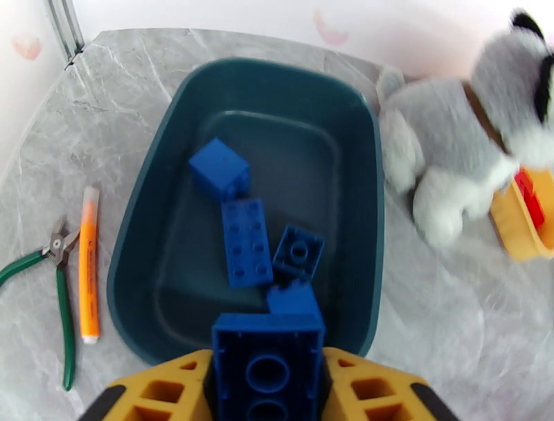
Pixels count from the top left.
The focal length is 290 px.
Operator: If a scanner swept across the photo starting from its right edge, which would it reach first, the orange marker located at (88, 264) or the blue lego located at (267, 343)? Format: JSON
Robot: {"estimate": "the blue lego"}
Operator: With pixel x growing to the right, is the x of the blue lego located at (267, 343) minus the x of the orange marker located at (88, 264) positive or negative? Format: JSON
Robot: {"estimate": "positive"}
